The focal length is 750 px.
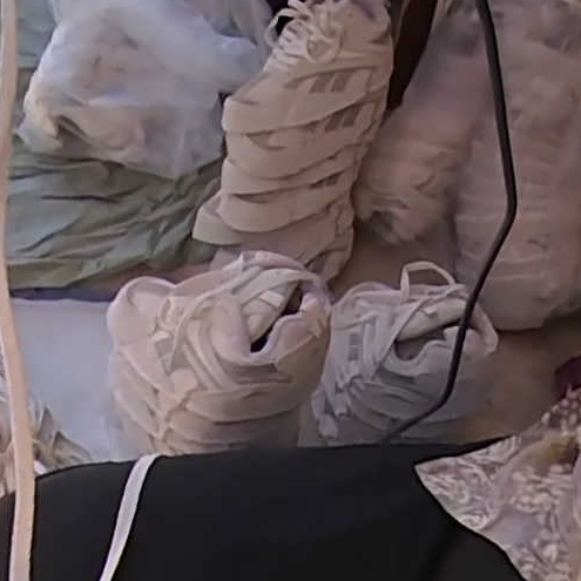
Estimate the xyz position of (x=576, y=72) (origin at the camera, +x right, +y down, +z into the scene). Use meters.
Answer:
(0.364, -0.277, 0.928)

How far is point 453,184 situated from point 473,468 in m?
0.648

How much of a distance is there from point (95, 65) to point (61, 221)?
0.249 metres

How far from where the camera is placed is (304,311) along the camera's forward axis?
57.2 cm

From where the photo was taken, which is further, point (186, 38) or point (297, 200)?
point (186, 38)

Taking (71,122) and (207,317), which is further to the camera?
(71,122)

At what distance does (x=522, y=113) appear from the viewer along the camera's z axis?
914mm

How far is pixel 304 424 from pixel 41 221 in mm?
469

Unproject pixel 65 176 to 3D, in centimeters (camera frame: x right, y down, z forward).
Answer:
(-32.7, -16.6, 108.2)

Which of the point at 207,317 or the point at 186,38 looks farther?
the point at 186,38

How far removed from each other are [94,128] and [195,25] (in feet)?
0.731

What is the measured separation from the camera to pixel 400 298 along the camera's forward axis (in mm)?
721

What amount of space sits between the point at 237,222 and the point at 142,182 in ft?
0.933

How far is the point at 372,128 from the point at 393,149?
0.115m

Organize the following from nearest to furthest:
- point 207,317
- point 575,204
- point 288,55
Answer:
point 207,317
point 288,55
point 575,204

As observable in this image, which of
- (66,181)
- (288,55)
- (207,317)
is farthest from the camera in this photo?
(66,181)

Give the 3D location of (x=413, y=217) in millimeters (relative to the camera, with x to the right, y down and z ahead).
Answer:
(167, -99, 1003)

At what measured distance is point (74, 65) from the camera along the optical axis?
109.3cm

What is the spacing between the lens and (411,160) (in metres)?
1.001

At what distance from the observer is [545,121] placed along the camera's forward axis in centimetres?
93.3

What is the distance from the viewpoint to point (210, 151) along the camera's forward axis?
109.9cm

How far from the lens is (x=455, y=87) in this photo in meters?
1.021

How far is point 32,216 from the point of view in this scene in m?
1.042
